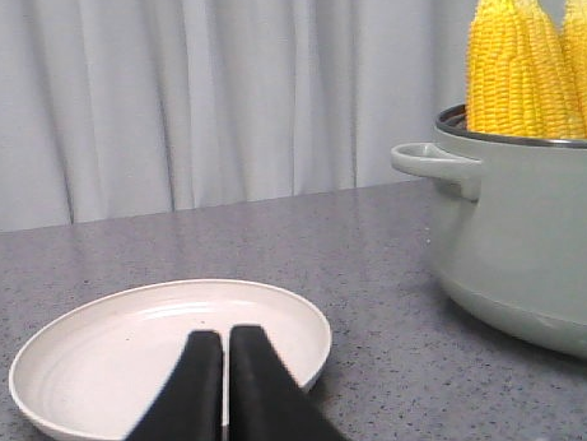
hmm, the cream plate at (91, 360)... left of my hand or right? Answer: Left
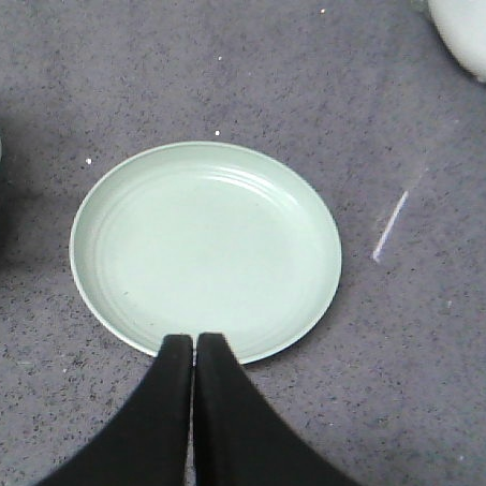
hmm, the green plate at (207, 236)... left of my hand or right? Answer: Right
